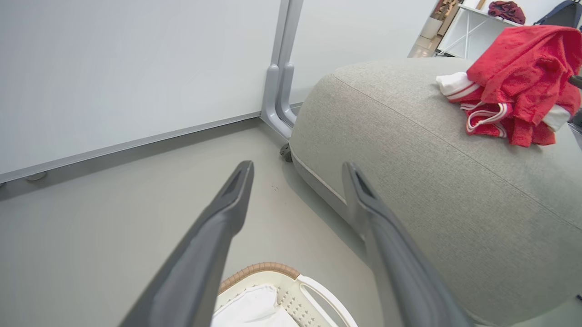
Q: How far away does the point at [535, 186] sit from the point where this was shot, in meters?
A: 0.294 m
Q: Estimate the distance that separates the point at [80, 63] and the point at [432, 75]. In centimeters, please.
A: 69.6 cm
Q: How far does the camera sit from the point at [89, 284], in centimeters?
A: 35.5 cm
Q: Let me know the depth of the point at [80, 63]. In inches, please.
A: 14.4 in
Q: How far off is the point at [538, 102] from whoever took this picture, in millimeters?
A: 295 mm
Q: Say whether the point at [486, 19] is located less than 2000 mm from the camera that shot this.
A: no
